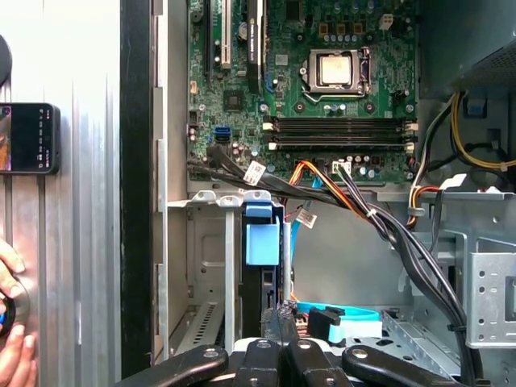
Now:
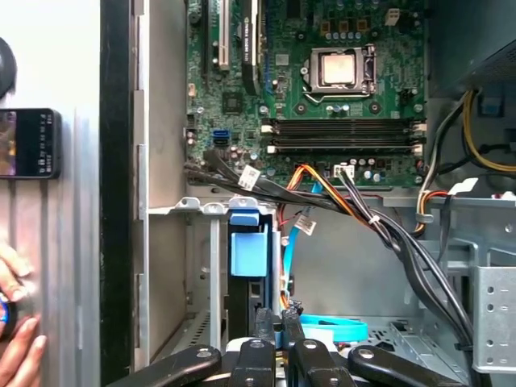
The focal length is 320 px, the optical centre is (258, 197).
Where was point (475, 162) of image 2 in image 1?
[462, 159]
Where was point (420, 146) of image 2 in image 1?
[412, 144]
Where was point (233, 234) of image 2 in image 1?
[248, 225]
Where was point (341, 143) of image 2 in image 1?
[339, 141]
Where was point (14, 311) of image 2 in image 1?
[12, 308]
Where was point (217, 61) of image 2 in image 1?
[219, 60]
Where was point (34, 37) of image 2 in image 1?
[30, 30]
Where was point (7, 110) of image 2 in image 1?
[3, 105]
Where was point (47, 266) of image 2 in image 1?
[45, 262]
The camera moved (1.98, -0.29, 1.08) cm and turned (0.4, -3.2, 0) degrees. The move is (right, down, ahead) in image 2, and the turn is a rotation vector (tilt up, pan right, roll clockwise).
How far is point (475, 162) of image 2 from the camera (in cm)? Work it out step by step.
Match in image 1: (462, 159)
Lens distortion: small
Without the rotation = (462, 159) rotated by (-0.4, 3.2, 0) degrees = (488, 160)
Disparity in x = 488 − 475 = 13 px
Pixels from centre = 488 − 258 = 230 px
Depth = (focal length × move right − pixels from centre × move ahead) ÷ disparity = (320 × 1.98 − 230 × 1.08) ÷ 13 = (633.6 − 248.4) ÷ 13 = 385.2 ÷ 13 = 29.6 cm
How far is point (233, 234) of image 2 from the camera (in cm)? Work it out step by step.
Match in image 1: (248, 225)
Lens distortion: small
Without the rotation = (248, 225) rotated by (-0.4, 3.2, 0) degrees = (266, 227)
Disparity in x = 266 − 233 = 33 px
Pixels from centre = 266 − 258 = 8 px
Depth = (focal length × move right − pixels from centre × move ahead) ÷ disparity = (320 × 1.98 − 8 × 1.08) ÷ 33 = (633.6 − 8.64) ÷ 33 = 624.96 ÷ 33 = 18.9 cm
